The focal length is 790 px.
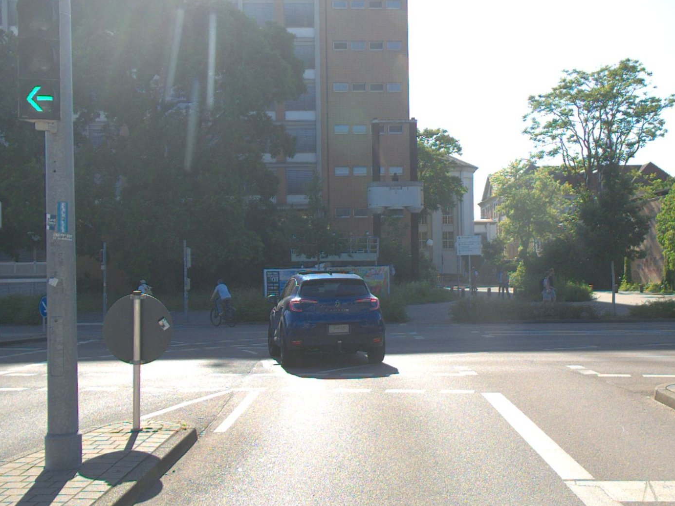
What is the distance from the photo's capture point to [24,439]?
763 centimetres

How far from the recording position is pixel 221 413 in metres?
8.80

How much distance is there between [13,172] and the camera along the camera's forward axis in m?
41.8

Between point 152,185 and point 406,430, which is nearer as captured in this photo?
point 406,430

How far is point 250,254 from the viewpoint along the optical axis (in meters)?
45.6

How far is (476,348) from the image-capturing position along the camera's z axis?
16440 mm

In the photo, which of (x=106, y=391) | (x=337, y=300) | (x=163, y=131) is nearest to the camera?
(x=106, y=391)

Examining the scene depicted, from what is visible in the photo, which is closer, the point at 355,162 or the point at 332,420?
the point at 332,420

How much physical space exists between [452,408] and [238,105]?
154ft

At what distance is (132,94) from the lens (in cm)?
4378

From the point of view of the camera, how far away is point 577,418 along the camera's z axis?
7.98 m

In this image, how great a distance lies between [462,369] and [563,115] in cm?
5274

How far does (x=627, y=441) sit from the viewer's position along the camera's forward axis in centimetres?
682

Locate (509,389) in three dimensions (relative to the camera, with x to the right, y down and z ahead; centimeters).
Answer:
(221, 167, 1001)

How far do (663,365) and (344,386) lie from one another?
17.4 feet

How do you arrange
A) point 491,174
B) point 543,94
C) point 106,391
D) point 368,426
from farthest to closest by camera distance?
point 491,174 > point 543,94 > point 106,391 > point 368,426

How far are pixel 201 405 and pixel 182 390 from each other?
1360 millimetres

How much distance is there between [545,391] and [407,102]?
209 feet

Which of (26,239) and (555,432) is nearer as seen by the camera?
(555,432)

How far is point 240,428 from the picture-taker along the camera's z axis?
7808mm

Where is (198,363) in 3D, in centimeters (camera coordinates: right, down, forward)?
(-255, 194, 1475)

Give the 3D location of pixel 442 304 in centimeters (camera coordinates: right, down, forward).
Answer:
(540, 251, 4027)

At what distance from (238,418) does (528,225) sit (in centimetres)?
6188
